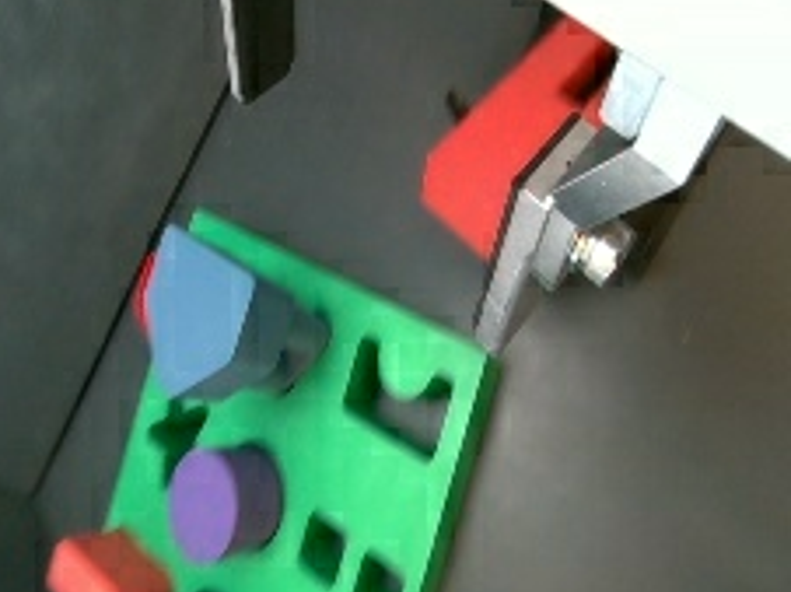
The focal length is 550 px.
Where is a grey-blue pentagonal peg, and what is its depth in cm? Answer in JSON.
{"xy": [218, 331], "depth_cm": 26.4}
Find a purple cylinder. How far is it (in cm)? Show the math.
Pixel: (222, 502)
Endpoints: (169, 508), (281, 500)
Span in the image = √((281 − 169)² + (508 − 500)²) = 112 px
Physical span ≈ 6.7 cm
Depth = focal length × physical span ÷ span in the image = 550 × 6.7 ÷ 112 = 32.9 cm
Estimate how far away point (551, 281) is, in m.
0.114
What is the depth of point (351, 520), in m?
0.330
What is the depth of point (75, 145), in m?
0.452
